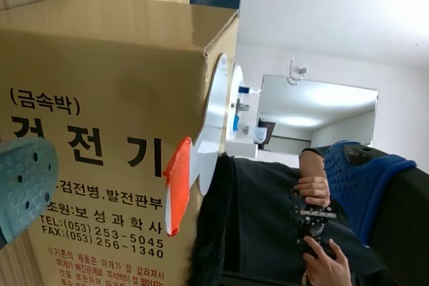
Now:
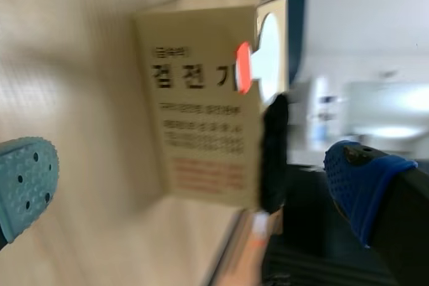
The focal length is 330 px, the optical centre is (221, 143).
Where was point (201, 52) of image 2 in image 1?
[102, 112]
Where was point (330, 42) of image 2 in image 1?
[248, 31]
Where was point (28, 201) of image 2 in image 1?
on the gripper
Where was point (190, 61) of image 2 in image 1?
[81, 122]
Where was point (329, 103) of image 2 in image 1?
[243, 94]
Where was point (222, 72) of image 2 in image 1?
[138, 147]
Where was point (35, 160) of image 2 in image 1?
on the gripper
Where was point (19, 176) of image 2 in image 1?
on the gripper
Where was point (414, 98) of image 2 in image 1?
[318, 95]
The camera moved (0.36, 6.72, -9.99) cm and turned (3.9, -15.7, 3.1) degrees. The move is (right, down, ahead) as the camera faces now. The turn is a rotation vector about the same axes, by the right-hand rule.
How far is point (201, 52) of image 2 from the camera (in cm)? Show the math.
Match in image 1: (102, 112)
Lens distortion: small
Corrected for the turn = (102, 112) rotated by (-3.9, 15.7, -3.1) degrees = (197, 140)
Shift in y = 140 - 52 = 88 px
Pixels from centre = 140 - 143 = -3 px
Depth = (focal length × move down - pixels from centre × move ahead) / shift = (330 × 6.72 - (-3) × (-9.99)) / 88 = (2217.6 - 29.97) / 88 = 2187.63 / 88 = 24.9 cm
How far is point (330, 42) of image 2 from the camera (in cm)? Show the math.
Match in image 1: (248, 31)
Lens distortion: small
Corrected for the turn = (248, 31) rotated by (-3.9, 15.7, -3.1) degrees = (336, 46)
Shift in x = 336 - 330 = 6 px, too small to triangulate
Depth by eye ≈ 256.3 cm
